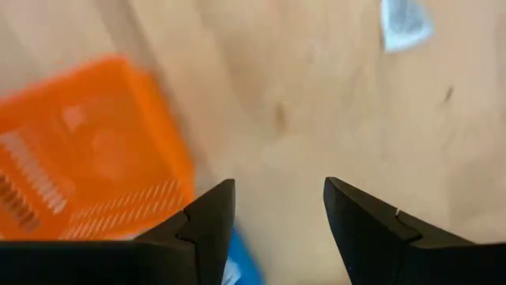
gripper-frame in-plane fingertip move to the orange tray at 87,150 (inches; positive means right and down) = [-6, 1]
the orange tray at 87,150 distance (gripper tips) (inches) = 7
